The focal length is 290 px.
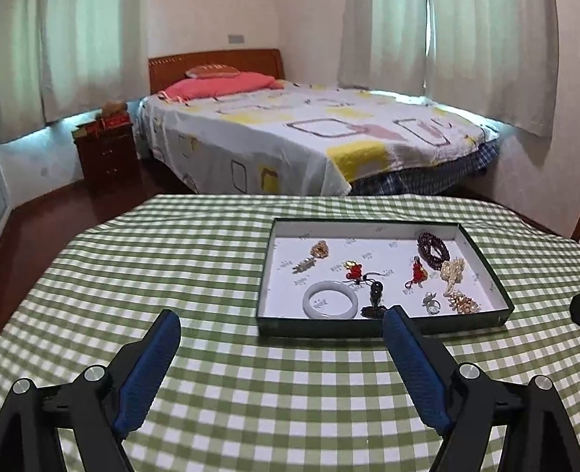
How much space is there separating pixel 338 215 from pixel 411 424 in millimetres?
398

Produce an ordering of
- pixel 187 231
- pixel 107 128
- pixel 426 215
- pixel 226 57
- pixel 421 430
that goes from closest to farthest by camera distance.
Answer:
pixel 421 430 → pixel 187 231 → pixel 426 215 → pixel 107 128 → pixel 226 57

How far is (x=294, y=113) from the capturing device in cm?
107.4

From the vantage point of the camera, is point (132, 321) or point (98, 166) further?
point (98, 166)

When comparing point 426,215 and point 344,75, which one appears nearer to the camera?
point 426,215

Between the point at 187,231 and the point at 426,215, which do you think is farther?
the point at 426,215

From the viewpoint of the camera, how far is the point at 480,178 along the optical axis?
5.155ft

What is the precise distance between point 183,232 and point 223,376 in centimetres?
29.8

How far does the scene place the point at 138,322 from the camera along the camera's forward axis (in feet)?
1.07

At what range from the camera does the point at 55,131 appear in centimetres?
163.6

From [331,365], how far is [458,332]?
17.0 centimetres

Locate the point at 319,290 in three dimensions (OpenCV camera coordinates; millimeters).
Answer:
(39, 71, 375)

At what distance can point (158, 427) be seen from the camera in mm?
214

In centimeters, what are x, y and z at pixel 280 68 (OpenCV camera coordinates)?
(-8.9, -171.7, 264.6)

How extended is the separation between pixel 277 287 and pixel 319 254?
3.58 inches

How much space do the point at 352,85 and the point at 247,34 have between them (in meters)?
1.23

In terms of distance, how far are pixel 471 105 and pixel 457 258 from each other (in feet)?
4.88

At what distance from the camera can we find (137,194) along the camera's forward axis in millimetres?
1828

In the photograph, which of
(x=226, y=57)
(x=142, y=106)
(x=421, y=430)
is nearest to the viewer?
(x=421, y=430)

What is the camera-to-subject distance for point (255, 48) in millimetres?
2438

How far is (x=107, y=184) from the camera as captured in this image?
72.61 inches

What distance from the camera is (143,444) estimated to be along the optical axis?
0.642 feet

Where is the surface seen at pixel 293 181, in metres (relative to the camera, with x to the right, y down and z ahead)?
(0.009, -0.144, 0.770)
